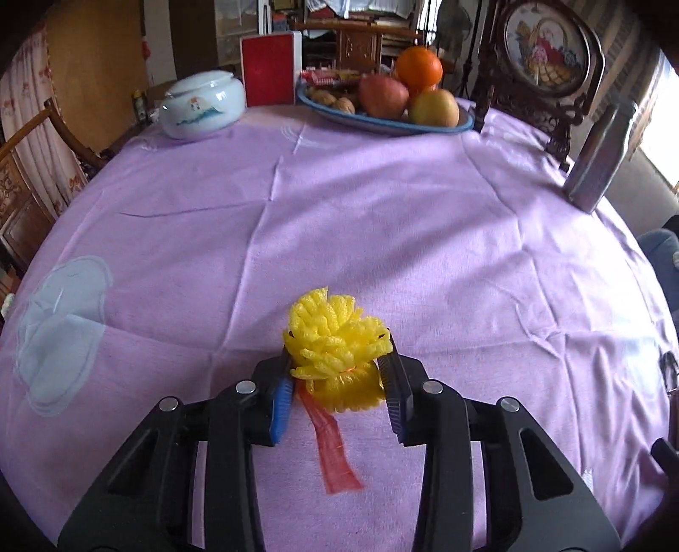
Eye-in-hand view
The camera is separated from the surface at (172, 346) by 0.129 meters.
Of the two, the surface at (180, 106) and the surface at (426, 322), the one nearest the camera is the surface at (426, 322).
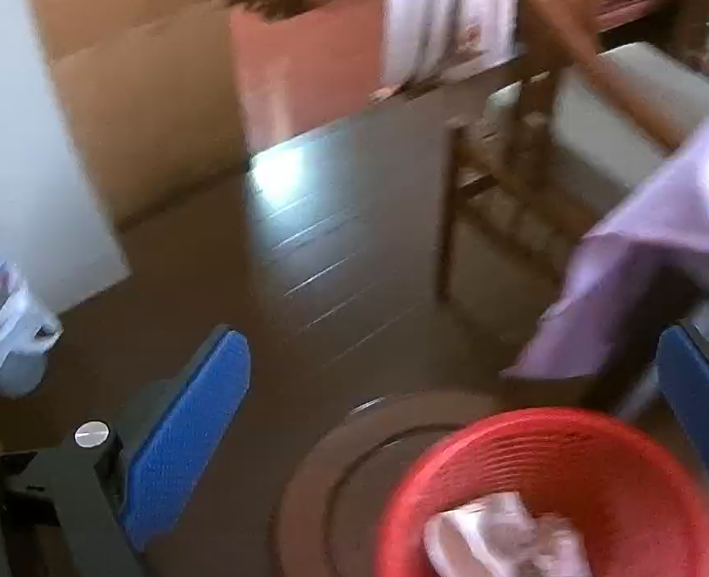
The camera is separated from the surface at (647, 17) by 1.710 meters.
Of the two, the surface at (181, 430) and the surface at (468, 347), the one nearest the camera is the surface at (181, 430).
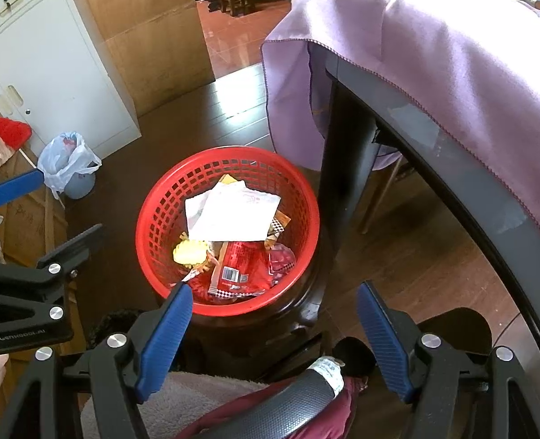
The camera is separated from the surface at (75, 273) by 0.119 meters.
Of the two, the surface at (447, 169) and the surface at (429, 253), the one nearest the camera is the surface at (447, 169).
